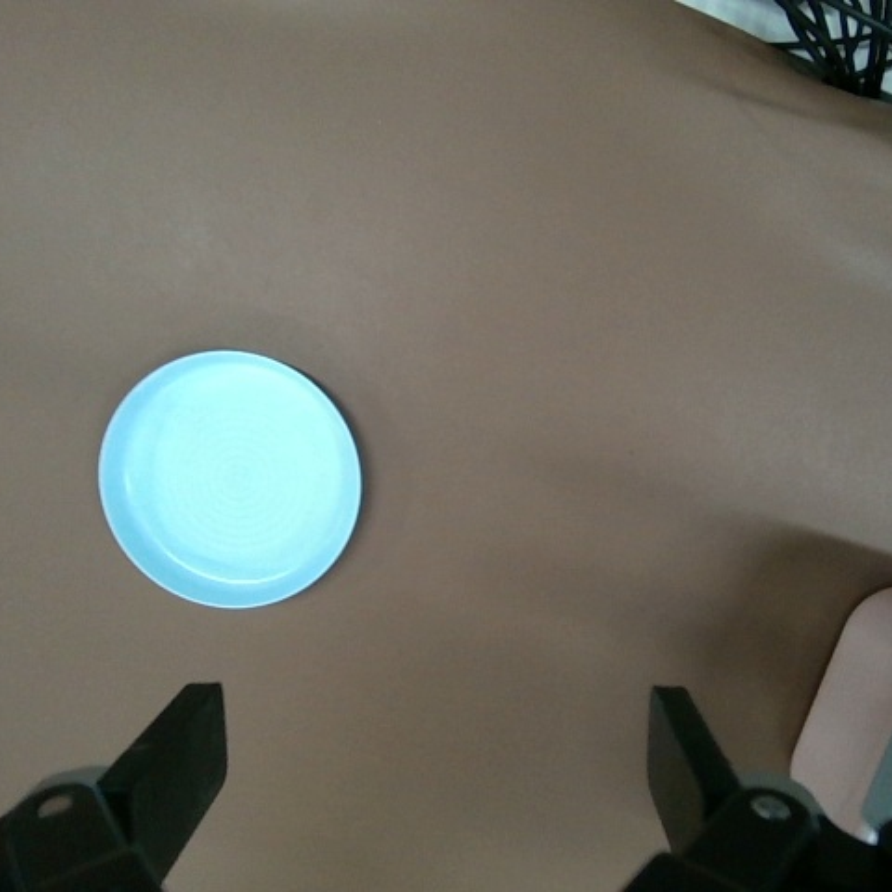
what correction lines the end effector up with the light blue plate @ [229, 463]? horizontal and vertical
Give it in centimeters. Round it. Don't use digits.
Left seventeen centimetres and up two centimetres.
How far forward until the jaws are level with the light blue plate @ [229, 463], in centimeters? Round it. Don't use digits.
Thirty-six centimetres.
